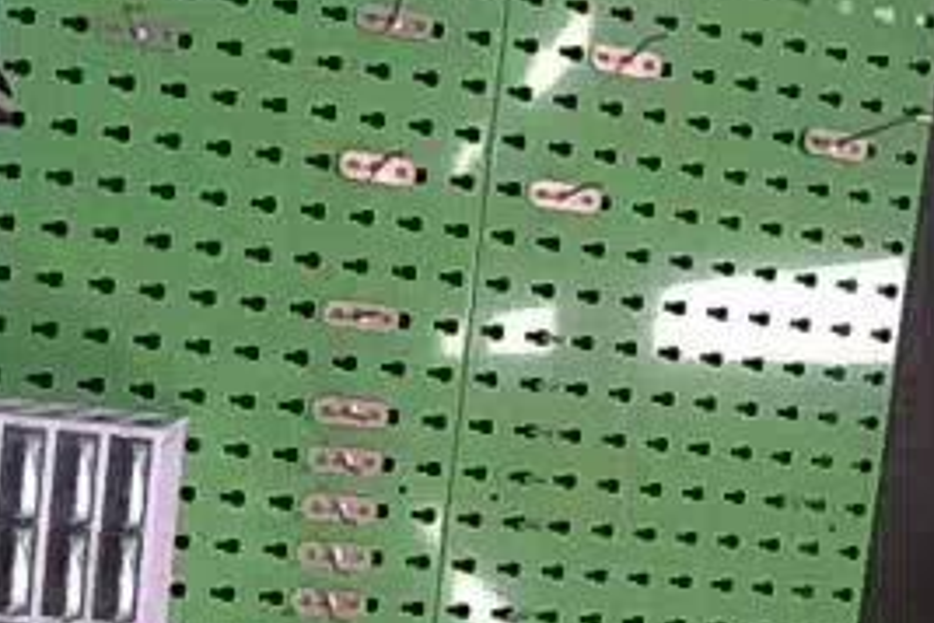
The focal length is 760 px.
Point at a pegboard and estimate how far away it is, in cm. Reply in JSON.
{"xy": [613, 362], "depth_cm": 80.7}
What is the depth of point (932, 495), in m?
0.93
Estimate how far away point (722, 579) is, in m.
0.84
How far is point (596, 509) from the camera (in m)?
0.81
